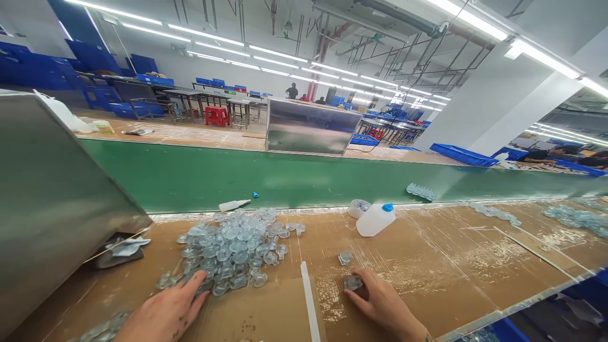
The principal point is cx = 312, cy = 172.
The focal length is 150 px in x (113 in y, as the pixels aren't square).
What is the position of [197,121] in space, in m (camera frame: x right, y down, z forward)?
(-2.702, -1.580, 3.496)

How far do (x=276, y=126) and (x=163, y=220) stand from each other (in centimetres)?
76.6

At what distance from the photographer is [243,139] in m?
1.125

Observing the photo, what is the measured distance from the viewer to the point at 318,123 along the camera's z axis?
0.935 meters

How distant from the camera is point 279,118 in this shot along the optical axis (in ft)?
2.898

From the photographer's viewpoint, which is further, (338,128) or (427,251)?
(338,128)

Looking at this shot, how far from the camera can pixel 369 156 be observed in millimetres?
1347

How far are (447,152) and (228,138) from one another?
268.0cm

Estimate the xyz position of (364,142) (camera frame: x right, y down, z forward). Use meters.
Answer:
(0.892, -0.674, 2.537)

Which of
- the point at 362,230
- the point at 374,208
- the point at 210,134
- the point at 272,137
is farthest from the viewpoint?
the point at 210,134

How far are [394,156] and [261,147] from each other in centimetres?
127.3

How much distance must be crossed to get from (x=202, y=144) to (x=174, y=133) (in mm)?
313

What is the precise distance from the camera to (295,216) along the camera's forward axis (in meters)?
0.520

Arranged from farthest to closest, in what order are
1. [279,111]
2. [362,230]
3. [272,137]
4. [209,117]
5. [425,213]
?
[209,117], [272,137], [279,111], [425,213], [362,230]

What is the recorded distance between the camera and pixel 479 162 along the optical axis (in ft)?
6.287

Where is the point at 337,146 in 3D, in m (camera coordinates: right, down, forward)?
(0.184, -0.247, 1.092)

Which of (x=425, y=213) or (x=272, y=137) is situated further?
(x=272, y=137)

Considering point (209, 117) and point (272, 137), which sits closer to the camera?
point (272, 137)

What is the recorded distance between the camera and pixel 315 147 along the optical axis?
1.068 metres

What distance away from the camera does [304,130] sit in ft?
3.151

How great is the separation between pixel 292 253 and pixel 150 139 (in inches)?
43.67

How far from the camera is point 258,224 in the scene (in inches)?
16.56

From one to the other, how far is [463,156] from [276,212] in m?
2.602
